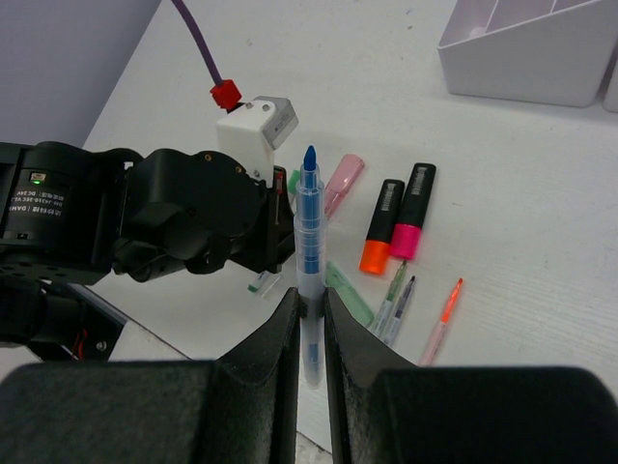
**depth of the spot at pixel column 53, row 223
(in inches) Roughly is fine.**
8 in.

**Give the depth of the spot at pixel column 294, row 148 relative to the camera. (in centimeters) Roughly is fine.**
50 cm.

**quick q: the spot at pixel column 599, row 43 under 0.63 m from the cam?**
Yes.

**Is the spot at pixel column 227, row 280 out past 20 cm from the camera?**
Yes.

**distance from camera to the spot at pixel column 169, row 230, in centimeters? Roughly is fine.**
23 cm.

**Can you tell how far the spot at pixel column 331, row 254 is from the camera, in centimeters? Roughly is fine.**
43 cm.

